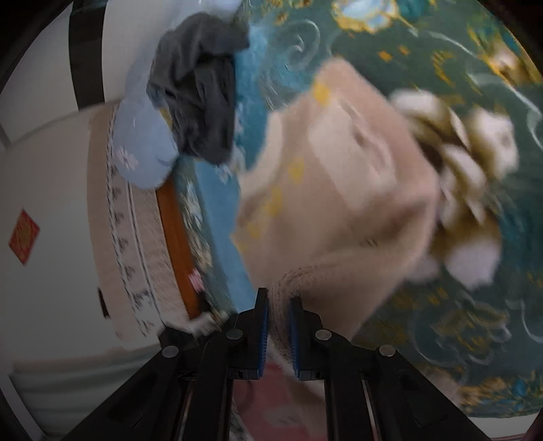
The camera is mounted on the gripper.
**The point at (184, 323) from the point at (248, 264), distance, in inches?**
37.0

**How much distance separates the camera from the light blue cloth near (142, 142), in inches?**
28.5

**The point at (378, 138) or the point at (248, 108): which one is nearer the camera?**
point at (378, 138)

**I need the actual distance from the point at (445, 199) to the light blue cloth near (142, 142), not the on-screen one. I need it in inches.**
40.3

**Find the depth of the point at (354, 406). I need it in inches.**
1.6

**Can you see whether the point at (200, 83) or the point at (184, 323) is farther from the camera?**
point at (184, 323)

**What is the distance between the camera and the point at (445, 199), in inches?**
4.5

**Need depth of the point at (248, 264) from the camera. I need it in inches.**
13.1

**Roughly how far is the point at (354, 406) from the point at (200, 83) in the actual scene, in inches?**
18.0

